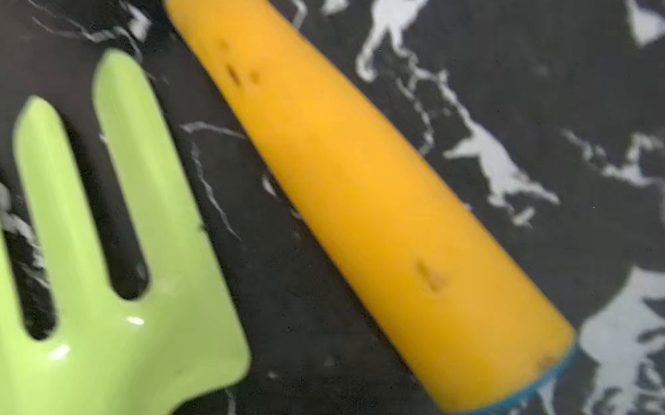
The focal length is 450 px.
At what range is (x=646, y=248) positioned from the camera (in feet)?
0.368

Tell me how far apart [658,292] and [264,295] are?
0.079 meters

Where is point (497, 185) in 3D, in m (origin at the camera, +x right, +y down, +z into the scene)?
(0.034, -0.004, 0.115)

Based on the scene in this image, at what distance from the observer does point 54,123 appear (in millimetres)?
112

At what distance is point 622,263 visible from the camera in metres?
0.112

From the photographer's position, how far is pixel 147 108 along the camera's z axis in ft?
0.362

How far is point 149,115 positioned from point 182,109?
0.012 meters

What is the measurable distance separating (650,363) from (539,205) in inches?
1.39

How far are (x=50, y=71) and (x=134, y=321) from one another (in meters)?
0.081

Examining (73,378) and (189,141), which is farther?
(189,141)

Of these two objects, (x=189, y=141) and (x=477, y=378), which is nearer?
(x=477, y=378)

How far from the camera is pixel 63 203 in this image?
0.343 ft

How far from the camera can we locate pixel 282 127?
98 mm

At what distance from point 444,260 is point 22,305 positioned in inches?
4.44

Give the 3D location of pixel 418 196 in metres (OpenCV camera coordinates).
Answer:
(0.015, -0.001, 0.094)

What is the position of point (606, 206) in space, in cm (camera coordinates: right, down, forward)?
(5.4, 0.1, 11.4)

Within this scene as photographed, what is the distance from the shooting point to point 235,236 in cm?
11.3

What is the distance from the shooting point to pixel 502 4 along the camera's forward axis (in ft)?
0.402

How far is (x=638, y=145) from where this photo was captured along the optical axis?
11.6 centimetres

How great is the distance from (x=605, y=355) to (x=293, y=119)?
0.255ft

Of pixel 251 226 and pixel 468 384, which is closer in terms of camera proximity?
pixel 468 384
